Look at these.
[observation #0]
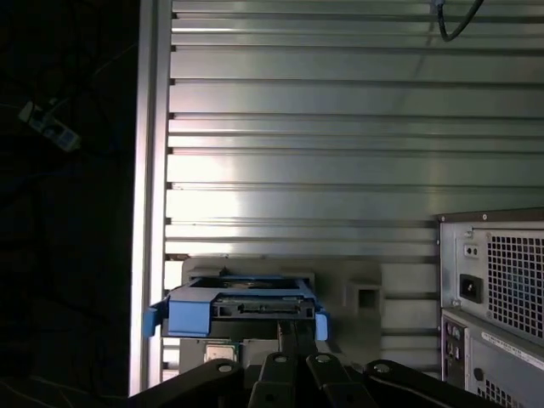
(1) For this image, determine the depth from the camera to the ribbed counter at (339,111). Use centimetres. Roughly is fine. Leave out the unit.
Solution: 38
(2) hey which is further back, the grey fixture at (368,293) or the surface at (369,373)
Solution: grey fixture at (368,293)
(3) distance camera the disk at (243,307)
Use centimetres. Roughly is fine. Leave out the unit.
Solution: 22
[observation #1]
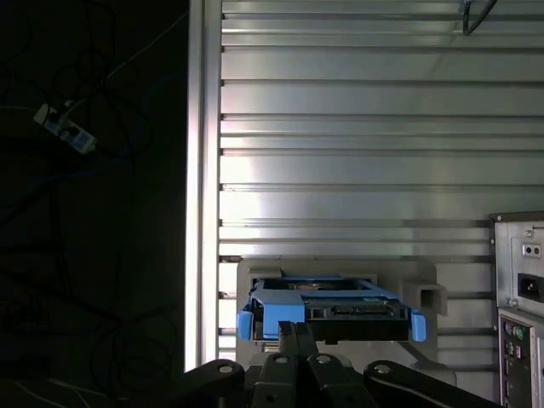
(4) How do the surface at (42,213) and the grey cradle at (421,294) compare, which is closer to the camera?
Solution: grey cradle at (421,294)
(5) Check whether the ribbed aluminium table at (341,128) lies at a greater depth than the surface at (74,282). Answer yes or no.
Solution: No
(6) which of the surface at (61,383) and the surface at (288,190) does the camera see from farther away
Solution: surface at (61,383)
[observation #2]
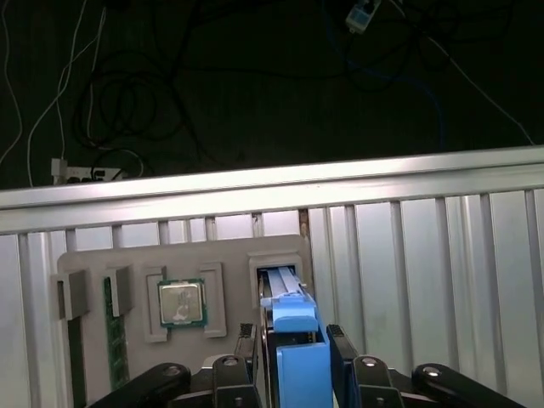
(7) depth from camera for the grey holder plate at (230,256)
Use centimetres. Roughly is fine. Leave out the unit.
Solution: 28
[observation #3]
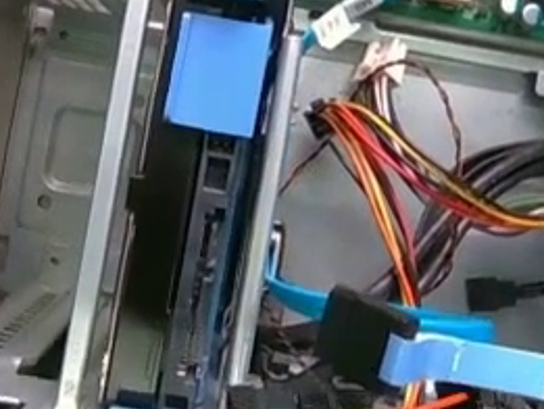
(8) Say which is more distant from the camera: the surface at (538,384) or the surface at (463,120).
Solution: surface at (463,120)
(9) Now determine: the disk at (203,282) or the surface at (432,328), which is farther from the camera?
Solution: disk at (203,282)
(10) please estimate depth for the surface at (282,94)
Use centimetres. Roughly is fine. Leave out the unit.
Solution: 20
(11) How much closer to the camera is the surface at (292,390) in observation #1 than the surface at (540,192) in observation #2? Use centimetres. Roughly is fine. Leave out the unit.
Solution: 20
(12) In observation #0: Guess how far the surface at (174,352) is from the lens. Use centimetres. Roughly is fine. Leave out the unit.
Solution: 37
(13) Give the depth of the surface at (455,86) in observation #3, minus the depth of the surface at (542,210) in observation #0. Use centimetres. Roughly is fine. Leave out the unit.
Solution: 12
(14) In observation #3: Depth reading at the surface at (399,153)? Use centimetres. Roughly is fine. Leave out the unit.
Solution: 28
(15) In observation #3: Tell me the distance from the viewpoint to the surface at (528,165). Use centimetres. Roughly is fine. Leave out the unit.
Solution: 30
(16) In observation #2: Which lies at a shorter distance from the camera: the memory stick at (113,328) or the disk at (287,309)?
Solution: disk
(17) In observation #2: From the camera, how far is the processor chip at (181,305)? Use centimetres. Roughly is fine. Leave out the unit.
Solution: 26
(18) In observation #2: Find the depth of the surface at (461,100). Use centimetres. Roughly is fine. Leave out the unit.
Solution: 114
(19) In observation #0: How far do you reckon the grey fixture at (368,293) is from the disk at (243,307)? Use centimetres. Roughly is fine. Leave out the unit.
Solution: 18
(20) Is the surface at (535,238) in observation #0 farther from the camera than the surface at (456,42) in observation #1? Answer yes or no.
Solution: No
